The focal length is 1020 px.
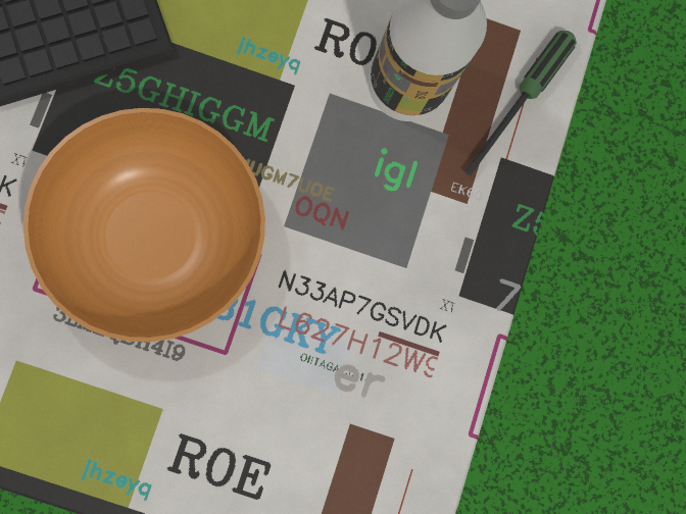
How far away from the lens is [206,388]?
0.707m

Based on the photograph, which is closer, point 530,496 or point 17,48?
point 17,48

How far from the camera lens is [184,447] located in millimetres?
699

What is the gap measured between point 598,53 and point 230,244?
1269 mm

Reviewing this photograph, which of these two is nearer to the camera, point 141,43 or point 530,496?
point 141,43

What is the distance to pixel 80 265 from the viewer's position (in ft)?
2.296

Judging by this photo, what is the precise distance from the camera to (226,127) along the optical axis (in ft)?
2.423

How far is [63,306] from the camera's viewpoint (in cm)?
65.7

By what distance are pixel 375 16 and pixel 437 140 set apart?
0.105 metres

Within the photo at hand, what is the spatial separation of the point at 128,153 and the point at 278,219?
115 millimetres

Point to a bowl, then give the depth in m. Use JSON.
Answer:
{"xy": [144, 224], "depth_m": 0.717}

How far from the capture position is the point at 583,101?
5.876ft

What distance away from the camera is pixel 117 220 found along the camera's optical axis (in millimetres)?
715

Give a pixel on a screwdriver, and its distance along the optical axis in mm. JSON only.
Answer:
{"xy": [533, 84], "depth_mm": 753}

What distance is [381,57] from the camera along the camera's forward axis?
693mm

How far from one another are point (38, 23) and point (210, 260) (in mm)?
208

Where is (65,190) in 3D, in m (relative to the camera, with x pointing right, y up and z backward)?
(-0.189, 0.046, -0.697)

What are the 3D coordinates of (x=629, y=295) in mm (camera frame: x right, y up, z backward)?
(487, -65, -1743)
